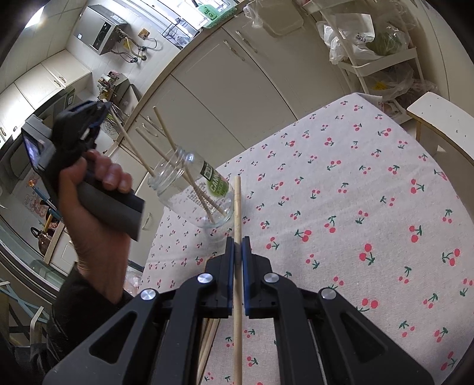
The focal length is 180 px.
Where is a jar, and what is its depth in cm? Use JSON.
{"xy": [186, 183], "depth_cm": 22.0}
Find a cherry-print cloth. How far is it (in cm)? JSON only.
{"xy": [348, 206], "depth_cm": 15.7}
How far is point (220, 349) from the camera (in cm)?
14.7
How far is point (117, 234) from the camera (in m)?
0.16
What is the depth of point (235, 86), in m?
0.82
